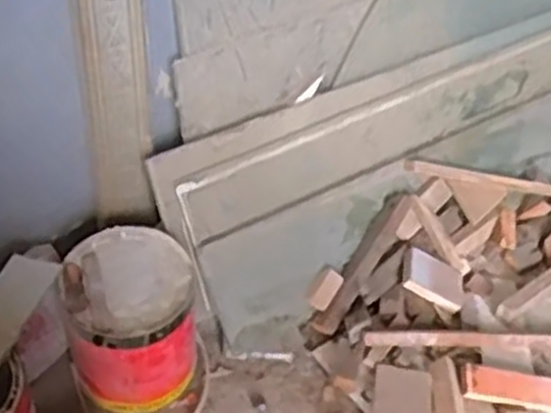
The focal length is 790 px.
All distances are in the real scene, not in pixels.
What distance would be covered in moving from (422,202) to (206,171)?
1.010 ft

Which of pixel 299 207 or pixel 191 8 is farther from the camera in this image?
pixel 299 207

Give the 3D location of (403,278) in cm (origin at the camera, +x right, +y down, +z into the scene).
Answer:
(16.1, 9.0, 103.7)

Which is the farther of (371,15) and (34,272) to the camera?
(371,15)

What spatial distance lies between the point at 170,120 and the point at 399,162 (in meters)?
0.317

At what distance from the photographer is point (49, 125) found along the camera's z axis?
1.012 metres

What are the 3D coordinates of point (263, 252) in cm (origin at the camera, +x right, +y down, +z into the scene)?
(-1.6, 5.7, 98.8)

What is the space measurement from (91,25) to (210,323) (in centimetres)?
40.7

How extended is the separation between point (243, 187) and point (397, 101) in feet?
0.861

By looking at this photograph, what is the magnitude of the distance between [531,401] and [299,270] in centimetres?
29.6

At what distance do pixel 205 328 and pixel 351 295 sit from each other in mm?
188

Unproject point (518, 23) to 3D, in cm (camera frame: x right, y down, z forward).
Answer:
(35.8, -27.2, 120.0)

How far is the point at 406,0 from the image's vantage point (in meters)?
1.067

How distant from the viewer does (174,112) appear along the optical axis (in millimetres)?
977

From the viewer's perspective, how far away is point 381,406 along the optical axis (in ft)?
3.016

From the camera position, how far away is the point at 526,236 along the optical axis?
3.666 ft

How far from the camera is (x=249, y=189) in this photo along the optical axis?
0.982 metres

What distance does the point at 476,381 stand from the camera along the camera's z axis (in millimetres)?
938

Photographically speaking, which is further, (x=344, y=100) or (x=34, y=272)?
(x=344, y=100)

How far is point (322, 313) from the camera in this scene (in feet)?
3.286

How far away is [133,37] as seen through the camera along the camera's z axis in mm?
859
